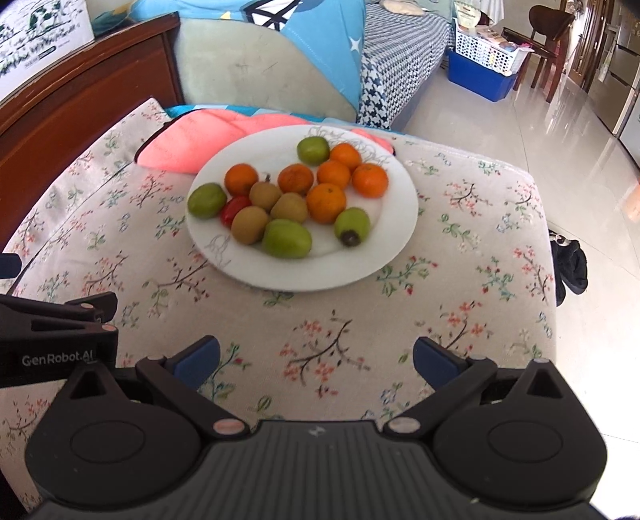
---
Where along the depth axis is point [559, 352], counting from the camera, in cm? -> 49.4 cm.
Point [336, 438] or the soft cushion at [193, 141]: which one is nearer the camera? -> Point [336, 438].
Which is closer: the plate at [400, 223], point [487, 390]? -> Point [487, 390].
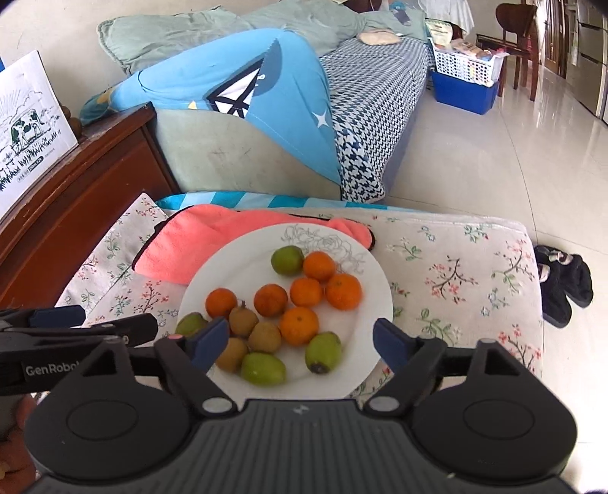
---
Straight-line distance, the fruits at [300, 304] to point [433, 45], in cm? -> 165.2 cm.
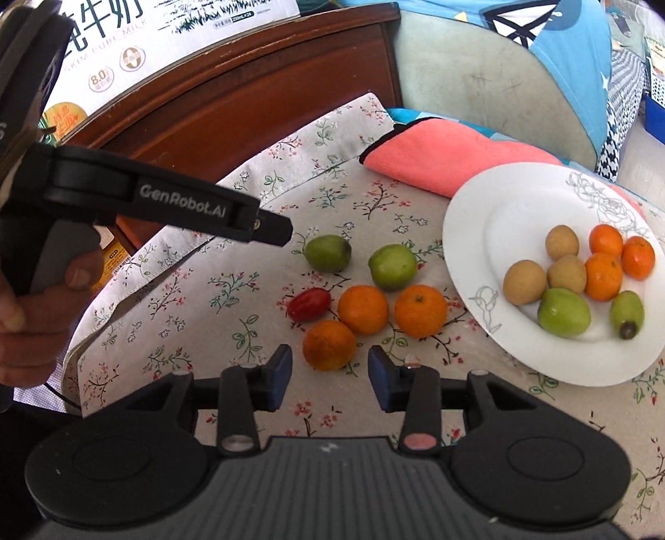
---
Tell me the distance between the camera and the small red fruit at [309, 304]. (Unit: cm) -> 20.3 cm.
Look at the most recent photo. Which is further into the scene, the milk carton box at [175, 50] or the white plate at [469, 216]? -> The milk carton box.
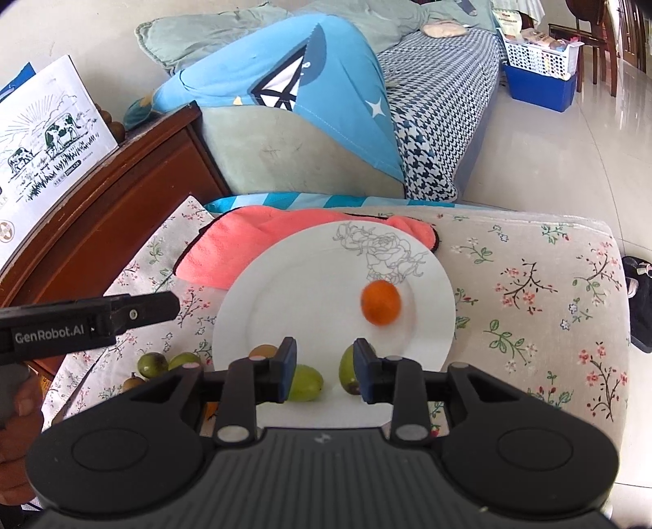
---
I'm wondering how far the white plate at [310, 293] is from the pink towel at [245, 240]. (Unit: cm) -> 11.3 cm.
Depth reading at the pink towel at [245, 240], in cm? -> 33.6 cm.
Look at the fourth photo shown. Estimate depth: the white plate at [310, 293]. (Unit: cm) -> 27.4 cm.
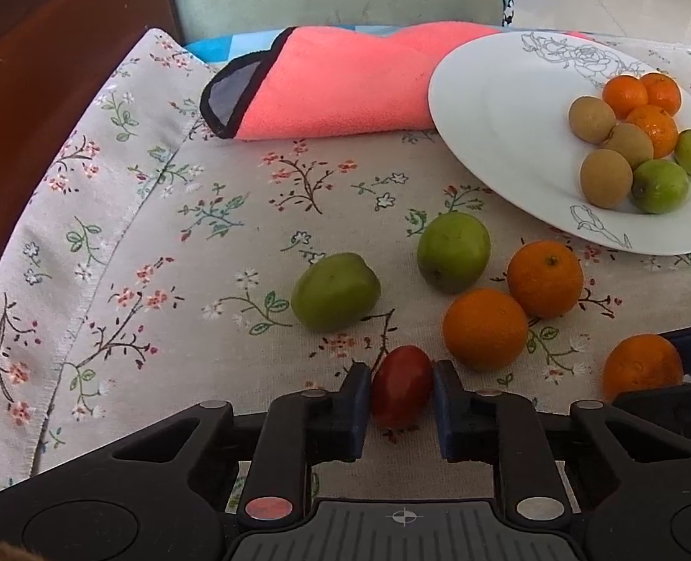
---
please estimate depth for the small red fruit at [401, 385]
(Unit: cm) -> 14.6 cm.
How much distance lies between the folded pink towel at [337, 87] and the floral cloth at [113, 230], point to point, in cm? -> 15.3 cm.
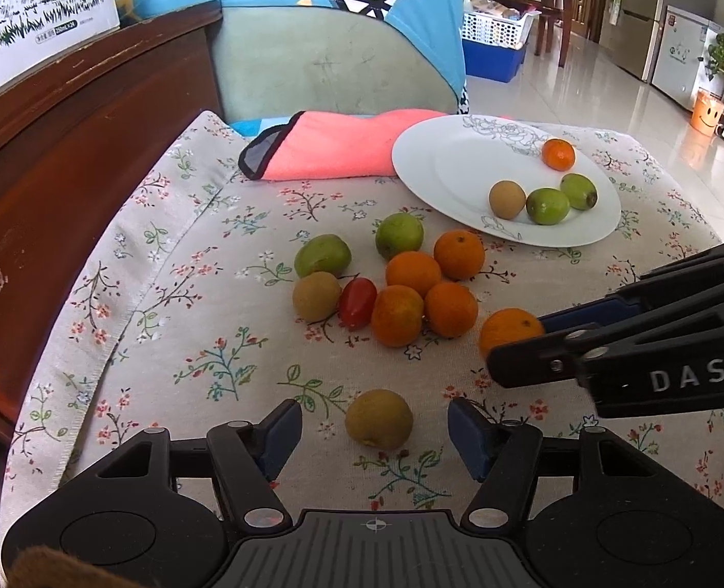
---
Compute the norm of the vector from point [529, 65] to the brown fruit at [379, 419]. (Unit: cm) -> 247.2 cm.
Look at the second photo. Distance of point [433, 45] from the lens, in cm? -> 110.5 cm.
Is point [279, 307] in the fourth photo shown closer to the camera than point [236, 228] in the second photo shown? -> Yes.
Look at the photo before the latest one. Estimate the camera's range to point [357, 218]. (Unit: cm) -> 22.4 cm.
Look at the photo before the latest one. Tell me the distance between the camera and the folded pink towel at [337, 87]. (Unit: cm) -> 25.5 cm.
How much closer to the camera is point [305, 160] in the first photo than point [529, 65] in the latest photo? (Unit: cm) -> 160.4 cm.
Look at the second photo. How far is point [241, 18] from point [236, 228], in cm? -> 96.0 cm.
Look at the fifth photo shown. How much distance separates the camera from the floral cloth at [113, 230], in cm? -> 24.0 cm.
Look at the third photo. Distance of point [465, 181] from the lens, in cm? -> 24.4 cm.
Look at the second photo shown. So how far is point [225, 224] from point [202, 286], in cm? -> 9.4 cm.
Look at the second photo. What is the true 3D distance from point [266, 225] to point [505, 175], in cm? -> 100.9 cm.
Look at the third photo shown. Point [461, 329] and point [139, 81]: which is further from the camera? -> Point [139, 81].
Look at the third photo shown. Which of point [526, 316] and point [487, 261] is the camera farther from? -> Point [487, 261].
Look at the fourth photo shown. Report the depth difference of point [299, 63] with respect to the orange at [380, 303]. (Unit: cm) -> 5.9 cm.
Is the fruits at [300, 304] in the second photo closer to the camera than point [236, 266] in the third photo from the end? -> Yes.
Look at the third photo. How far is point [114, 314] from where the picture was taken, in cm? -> 28.3 cm.
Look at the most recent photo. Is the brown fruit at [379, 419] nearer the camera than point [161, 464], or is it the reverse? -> Point [161, 464].
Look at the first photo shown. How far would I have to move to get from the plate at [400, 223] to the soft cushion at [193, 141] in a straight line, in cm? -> 24.3 cm.
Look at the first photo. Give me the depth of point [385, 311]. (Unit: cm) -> 20.7 cm.
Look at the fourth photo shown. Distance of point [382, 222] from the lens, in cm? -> 28.9 cm.
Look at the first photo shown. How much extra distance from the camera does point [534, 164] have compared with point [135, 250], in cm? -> 66.5 cm.
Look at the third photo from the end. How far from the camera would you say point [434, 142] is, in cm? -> 43.2 cm.
